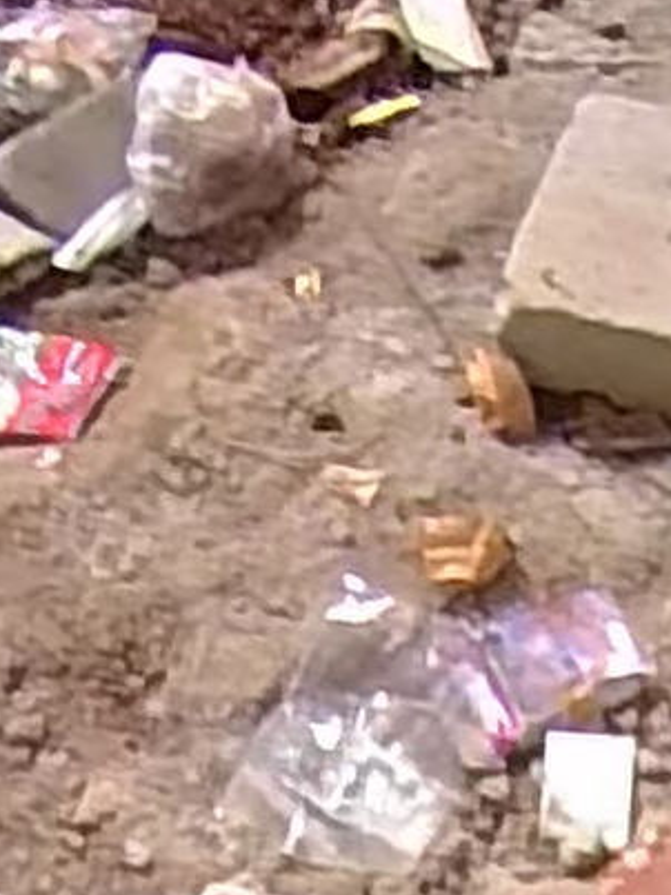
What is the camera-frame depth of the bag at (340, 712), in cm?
87.8
